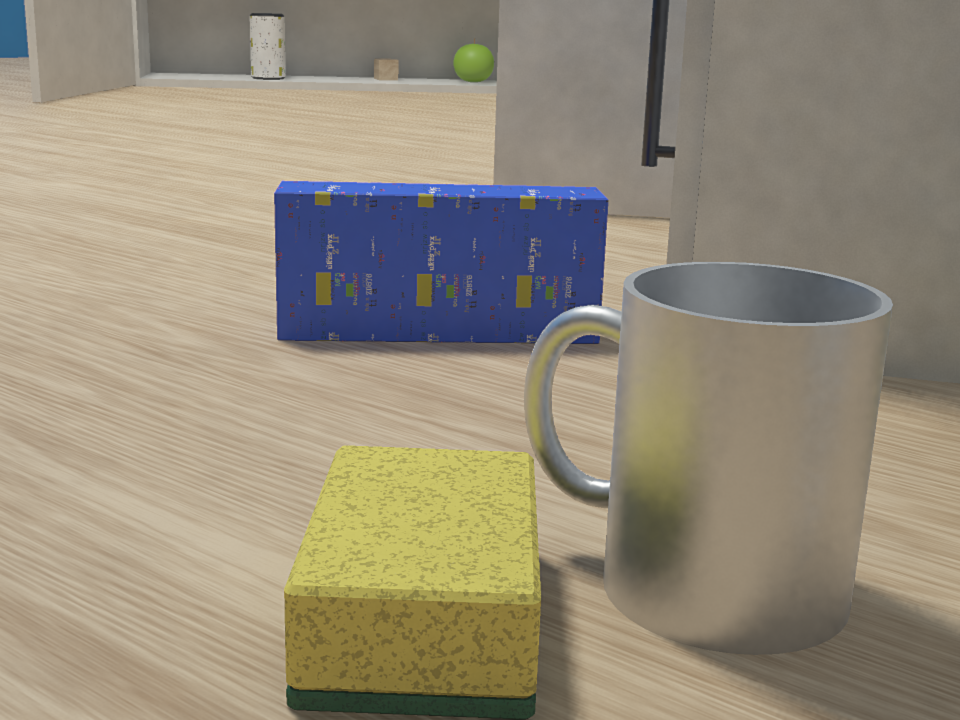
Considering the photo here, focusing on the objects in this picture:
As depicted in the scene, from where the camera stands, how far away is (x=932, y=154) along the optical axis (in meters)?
0.60

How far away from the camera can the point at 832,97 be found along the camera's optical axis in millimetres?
600

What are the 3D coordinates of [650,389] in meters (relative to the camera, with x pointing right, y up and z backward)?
(0.051, -0.009, -0.353)

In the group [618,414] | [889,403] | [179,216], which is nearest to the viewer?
[618,414]

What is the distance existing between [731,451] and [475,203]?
0.33 metres

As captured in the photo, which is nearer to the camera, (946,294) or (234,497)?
(234,497)

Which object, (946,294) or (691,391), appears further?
(946,294)

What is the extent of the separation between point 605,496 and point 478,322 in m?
0.27

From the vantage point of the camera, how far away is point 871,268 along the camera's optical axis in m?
0.62

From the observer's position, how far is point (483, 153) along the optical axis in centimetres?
145.1

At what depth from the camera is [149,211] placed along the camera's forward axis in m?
1.02

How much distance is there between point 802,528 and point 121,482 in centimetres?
26.5

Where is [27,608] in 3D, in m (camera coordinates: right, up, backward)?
(-0.142, -0.078, -0.372)

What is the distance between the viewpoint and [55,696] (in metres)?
0.33

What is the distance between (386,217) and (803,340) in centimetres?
35.1

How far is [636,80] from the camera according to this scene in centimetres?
102.3

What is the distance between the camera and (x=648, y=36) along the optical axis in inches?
39.78
